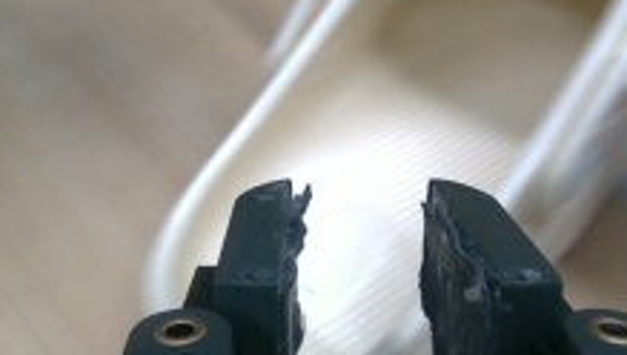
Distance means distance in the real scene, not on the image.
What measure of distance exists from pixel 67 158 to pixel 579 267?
0.623 ft

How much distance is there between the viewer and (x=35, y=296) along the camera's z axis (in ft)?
0.674

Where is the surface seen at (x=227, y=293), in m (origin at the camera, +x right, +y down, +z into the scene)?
(-0.011, 0.014, 0.076)

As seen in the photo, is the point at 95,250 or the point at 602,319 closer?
the point at 602,319

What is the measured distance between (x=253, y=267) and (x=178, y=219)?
0.473 ft

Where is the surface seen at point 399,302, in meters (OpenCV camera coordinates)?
(0.026, 0.038, 0.189)

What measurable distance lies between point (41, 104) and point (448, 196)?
0.214 m

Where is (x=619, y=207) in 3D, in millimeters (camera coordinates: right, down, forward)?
(104, 10, 211)

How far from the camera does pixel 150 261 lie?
0.210 meters

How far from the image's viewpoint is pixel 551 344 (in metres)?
0.075

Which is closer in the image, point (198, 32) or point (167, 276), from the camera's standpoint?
point (167, 276)

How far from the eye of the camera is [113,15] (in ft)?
0.979

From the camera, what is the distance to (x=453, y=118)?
22.7 cm

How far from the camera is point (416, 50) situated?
0.776 ft

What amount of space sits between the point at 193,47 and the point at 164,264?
0.373ft

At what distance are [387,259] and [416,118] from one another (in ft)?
0.191

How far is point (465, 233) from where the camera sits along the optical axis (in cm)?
8.8

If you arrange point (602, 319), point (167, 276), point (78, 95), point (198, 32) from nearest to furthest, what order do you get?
point (602, 319) → point (167, 276) → point (78, 95) → point (198, 32)

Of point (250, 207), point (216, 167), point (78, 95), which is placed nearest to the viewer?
point (250, 207)

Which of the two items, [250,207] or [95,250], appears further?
[95,250]

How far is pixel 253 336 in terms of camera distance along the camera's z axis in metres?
0.076

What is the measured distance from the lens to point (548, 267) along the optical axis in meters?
0.077

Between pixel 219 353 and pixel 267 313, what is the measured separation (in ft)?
0.033
